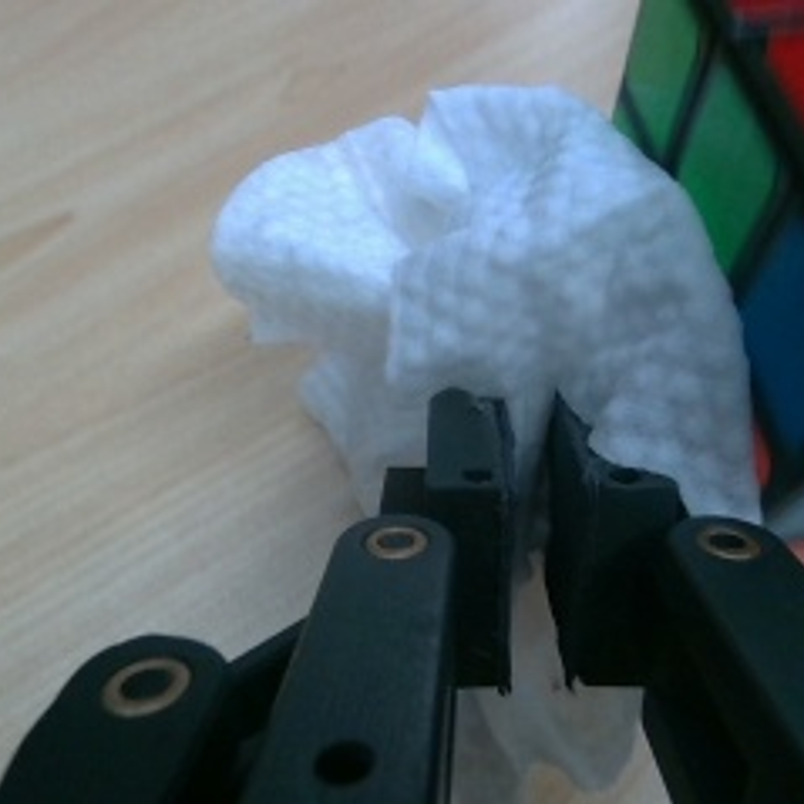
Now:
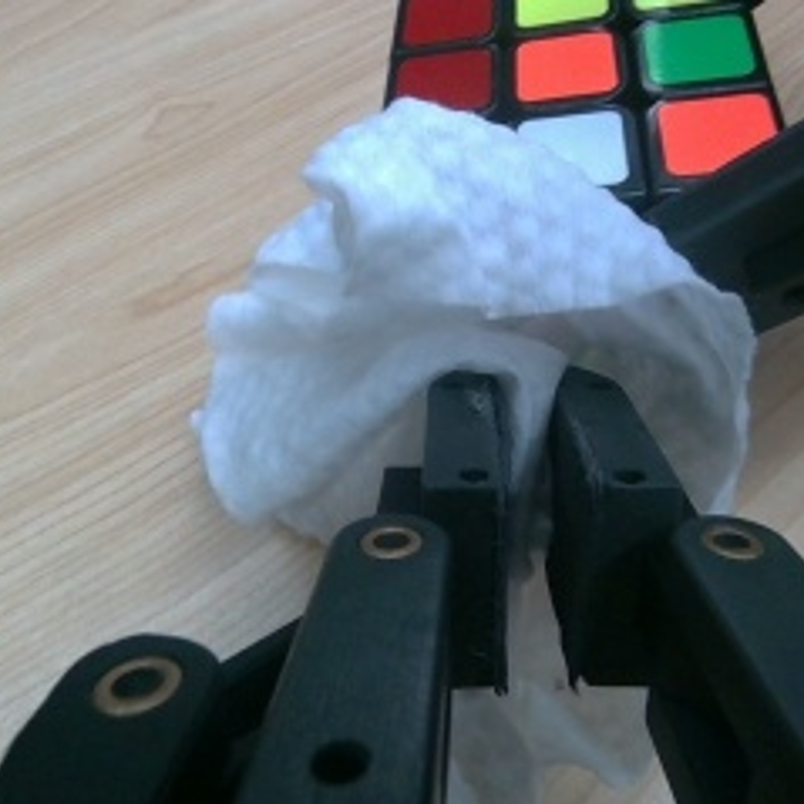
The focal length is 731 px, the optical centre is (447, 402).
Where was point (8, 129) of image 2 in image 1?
[146, 91]
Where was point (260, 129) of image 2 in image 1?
[396, 91]
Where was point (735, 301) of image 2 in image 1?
moved
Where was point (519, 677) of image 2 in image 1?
moved
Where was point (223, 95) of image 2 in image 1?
[355, 57]
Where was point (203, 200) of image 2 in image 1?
hidden
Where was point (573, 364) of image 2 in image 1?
moved
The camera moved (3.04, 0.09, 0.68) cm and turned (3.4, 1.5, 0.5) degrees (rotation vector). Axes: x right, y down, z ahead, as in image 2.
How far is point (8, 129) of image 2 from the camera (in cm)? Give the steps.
In image 1: (146, 91)
Lens distortion: small
With the camera's turn undone = (146, 91) rotated by (-3.4, -1.5, -0.5) degrees = (128, 141)
Disparity in x = 128 - 8 = 120 px
Pixels from centre = 128 - 447 = -319 px
Depth = (focal length · move right - pixels from centre · move ahead) / disparity = (731 · 3.04 - (-319) · 0.68) / 120 = (2222.24 - (-216.92)) / 120 = 2439.16 / 120 = 20.3 cm
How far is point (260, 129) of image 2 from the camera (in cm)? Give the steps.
In image 1: (396, 91)
Lens distortion: small
With the camera's turn undone = (396, 91) rotated by (-3.4, -1.5, -0.5) degrees = (376, 141)
Disparity in x = 376 - 260 = 116 px
Pixels from centre = 376 - 447 = -71 px
Depth = (focal length · move right - pixels from centre · move ahead) / disparity = (731 · 3.04 - (-71) · 0.68) / 116 = (2222.24 - (-48.28)) / 116 = 2270.52 / 116 = 19.6 cm
